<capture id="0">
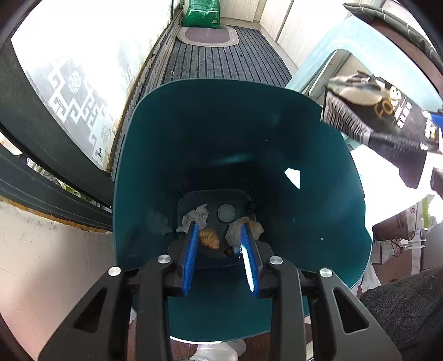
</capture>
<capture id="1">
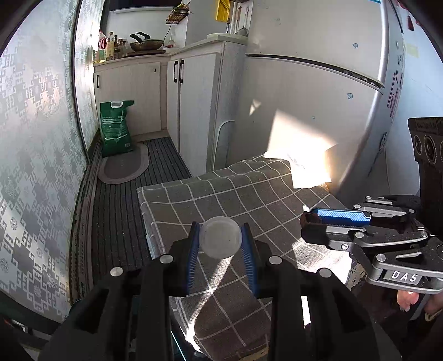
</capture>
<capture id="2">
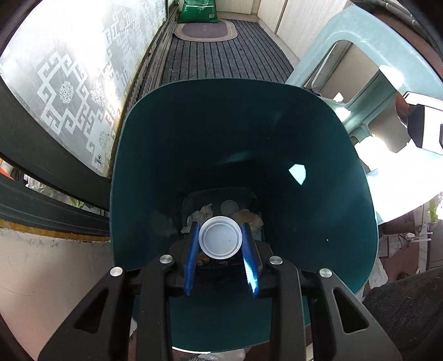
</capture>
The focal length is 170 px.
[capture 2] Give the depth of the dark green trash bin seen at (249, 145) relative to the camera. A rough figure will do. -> Around 0.25 m.
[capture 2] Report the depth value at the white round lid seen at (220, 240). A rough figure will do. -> Around 0.11 m.
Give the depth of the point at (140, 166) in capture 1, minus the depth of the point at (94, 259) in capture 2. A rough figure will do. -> 0.91 m.
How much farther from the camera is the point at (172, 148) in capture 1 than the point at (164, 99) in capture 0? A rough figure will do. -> 1.10 m.
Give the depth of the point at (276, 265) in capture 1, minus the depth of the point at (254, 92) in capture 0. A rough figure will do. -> -0.10 m.
